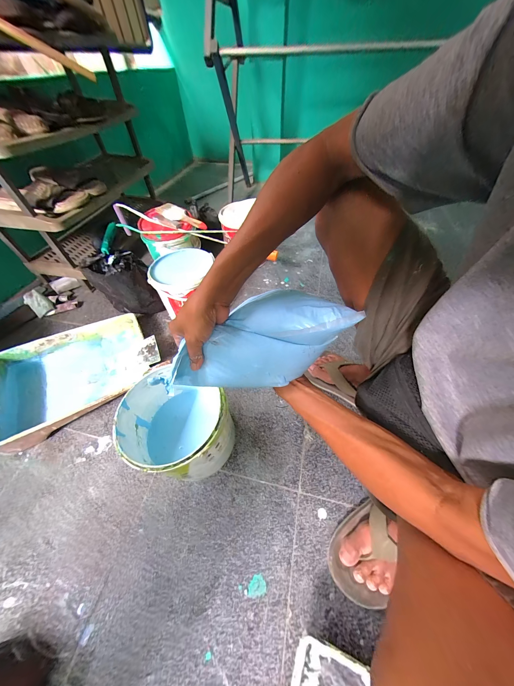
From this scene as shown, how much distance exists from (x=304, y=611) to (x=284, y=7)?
2034 mm

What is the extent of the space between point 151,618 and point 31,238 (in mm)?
1088

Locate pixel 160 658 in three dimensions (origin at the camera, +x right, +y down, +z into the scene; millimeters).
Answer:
(-144, 473, 326)

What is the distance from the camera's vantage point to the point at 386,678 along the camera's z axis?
5.45 inches

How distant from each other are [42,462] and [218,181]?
2.11 metres

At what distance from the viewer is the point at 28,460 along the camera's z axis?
497mm

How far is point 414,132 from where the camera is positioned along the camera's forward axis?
187mm

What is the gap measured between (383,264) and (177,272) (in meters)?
0.54

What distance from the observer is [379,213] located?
0.29 meters

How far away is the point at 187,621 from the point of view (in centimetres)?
34.7

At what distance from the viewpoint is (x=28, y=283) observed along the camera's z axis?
0.86m

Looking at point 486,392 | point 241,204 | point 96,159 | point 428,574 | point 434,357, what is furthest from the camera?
point 96,159

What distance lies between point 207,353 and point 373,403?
0.24m

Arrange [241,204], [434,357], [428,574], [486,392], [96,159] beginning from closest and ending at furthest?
[428,574] → [486,392] → [434,357] → [241,204] → [96,159]

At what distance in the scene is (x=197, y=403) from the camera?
1.591 ft

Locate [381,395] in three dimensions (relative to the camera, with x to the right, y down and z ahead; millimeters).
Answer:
(168, 72, 294)

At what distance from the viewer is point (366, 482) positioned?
0.773 ft

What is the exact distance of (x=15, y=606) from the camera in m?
0.36

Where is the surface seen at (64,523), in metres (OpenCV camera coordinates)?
(-0.379, 0.355, 0.427)

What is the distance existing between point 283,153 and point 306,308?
1.43m

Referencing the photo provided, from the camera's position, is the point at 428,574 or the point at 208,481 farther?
the point at 208,481

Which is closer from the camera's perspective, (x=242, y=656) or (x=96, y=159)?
(x=242, y=656)

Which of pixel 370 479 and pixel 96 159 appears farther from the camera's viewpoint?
pixel 96 159
